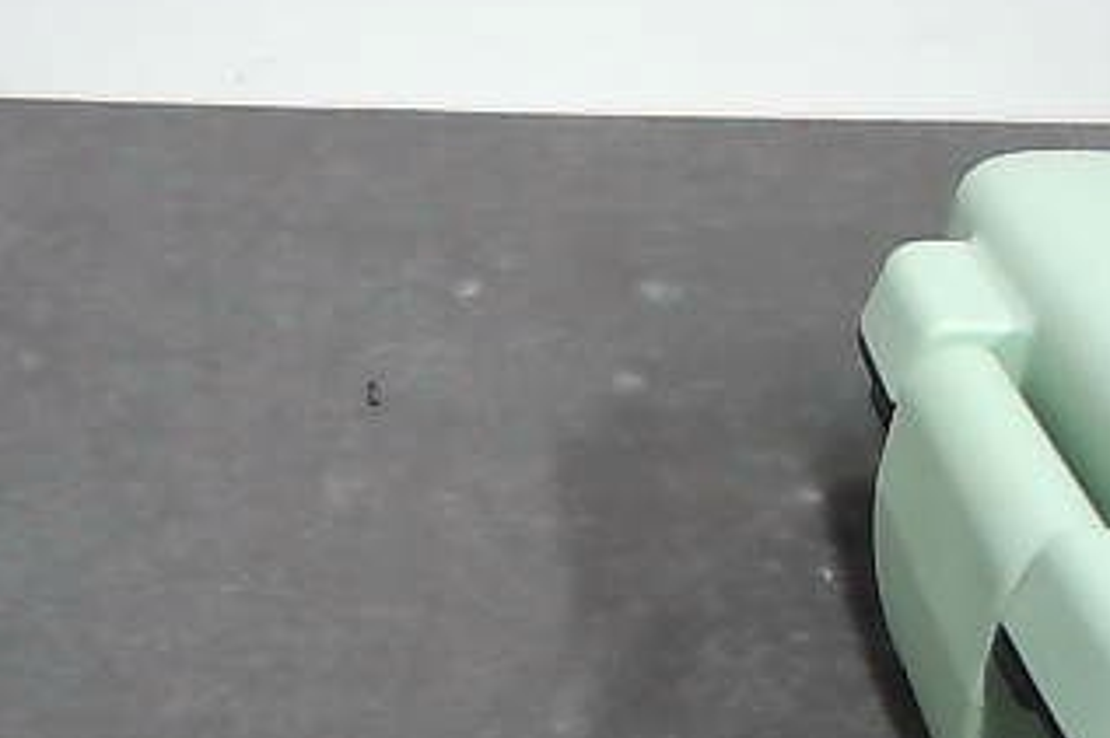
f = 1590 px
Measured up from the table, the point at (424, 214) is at 0 millimetres.
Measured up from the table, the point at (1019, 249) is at 84 millimetres.
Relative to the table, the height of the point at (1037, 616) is 67 millimetres.
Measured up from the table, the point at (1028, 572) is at 70 millimetres.
